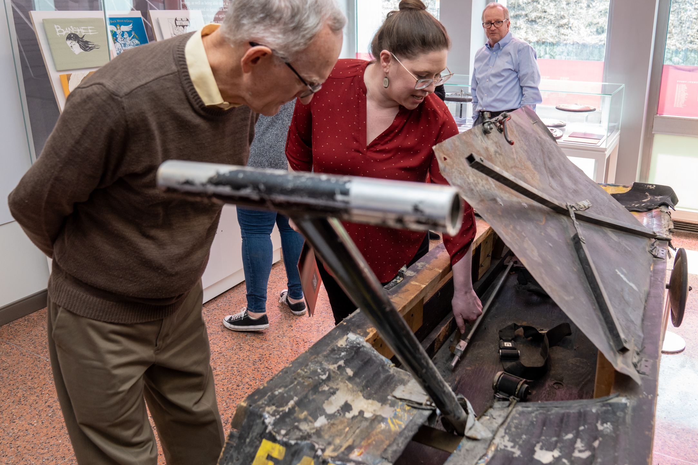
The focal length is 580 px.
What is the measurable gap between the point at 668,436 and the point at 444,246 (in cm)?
135

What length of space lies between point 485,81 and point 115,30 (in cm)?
270

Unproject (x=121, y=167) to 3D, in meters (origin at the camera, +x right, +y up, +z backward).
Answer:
(-0.46, 0.13, -1.19)

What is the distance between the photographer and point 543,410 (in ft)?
3.85

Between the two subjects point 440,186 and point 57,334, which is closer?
point 440,186

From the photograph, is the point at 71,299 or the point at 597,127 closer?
the point at 71,299

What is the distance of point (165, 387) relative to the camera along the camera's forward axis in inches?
61.4

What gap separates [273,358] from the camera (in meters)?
2.95

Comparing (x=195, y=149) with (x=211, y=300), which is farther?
(x=211, y=300)

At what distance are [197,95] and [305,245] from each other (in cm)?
41

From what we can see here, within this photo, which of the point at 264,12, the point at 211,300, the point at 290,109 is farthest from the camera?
the point at 211,300

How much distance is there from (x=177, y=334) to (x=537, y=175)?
44.3 inches

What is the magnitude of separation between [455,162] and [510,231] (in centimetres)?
22

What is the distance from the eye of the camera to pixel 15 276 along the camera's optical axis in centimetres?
339

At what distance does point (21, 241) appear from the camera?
3.37m

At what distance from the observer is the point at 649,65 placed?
4566 millimetres

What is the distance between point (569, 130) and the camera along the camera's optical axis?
14.8 feet

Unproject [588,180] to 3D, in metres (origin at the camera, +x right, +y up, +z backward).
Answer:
(0.86, 0.19, -2.04)

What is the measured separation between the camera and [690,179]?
4743 millimetres

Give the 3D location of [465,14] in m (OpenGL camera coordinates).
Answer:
(1.07, 2.01, -5.23)

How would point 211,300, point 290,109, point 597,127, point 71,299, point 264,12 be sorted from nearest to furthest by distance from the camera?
point 264,12 → point 71,299 → point 290,109 → point 211,300 → point 597,127

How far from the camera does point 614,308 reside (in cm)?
137

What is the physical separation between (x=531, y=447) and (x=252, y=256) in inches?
88.9
